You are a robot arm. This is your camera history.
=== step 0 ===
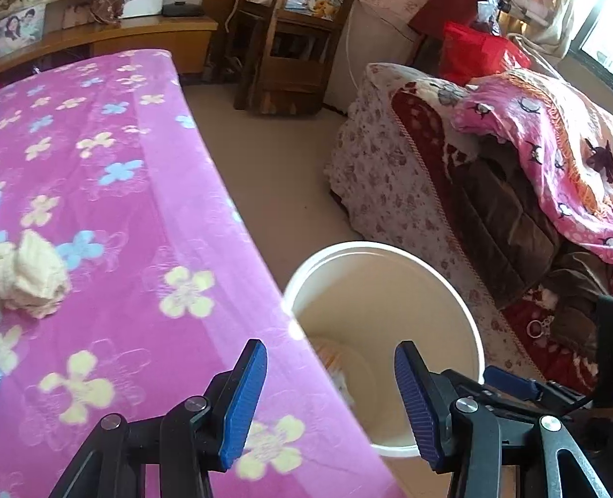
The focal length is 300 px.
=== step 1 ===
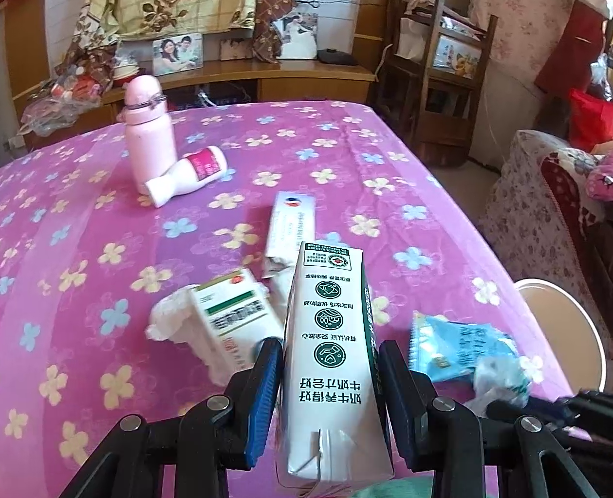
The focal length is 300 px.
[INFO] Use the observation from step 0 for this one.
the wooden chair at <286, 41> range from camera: 1.219 m
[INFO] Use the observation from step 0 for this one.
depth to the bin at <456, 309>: 0.364 m
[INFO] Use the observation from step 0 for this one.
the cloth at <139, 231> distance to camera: 0.198 m
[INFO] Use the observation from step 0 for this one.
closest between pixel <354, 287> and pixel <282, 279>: Pixel <354, 287>
